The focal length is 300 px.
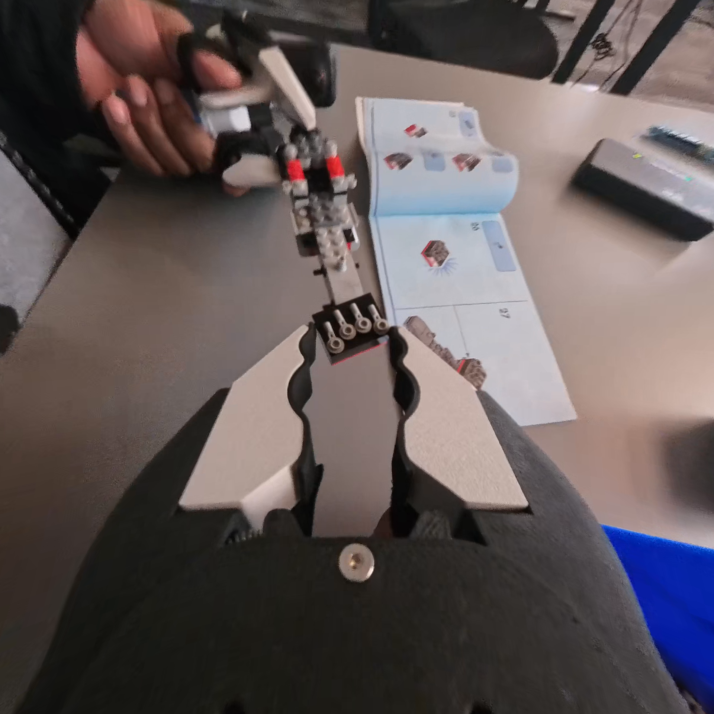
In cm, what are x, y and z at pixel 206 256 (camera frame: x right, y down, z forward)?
(-12.2, -8.1, 24.3)

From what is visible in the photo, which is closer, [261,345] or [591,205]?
[261,345]

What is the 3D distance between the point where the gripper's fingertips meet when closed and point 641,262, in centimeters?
30.4

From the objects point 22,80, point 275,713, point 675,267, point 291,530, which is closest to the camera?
point 275,713

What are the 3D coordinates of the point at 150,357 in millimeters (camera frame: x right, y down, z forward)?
(-143, 1, 208)

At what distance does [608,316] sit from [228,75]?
1.080ft

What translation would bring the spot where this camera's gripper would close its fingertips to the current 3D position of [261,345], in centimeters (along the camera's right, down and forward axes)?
(-6.8, 0.6, 6.5)

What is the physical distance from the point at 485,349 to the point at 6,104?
0.393m

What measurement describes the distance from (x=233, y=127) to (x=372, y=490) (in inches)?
11.31

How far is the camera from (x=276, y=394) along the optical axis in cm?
9.1

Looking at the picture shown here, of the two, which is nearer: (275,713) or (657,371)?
(275,713)

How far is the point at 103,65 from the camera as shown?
0.202 m

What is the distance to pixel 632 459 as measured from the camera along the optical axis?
20.9 cm

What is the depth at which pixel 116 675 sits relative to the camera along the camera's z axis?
39 millimetres

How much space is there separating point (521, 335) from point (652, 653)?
0.723 feet

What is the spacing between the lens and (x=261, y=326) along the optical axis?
8.83 inches

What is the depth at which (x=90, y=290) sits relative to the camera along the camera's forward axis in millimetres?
223

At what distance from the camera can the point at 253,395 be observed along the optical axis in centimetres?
9.1

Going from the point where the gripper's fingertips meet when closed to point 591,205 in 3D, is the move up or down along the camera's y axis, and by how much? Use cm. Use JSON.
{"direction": "up", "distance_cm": 13.9}

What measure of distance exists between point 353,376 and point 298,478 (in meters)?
0.146

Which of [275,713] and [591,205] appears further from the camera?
[591,205]

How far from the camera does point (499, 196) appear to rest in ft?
0.867

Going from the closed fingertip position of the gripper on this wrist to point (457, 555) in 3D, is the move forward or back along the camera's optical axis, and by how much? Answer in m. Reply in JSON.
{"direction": "back", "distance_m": 0.101}

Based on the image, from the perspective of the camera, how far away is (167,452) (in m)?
0.073

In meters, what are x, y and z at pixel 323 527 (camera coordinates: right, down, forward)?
(-0.020, 0.102, 0.179)

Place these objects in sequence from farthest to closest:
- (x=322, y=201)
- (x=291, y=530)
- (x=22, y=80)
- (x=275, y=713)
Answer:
1. (x=22, y=80)
2. (x=322, y=201)
3. (x=291, y=530)
4. (x=275, y=713)

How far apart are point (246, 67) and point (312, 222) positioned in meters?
0.123
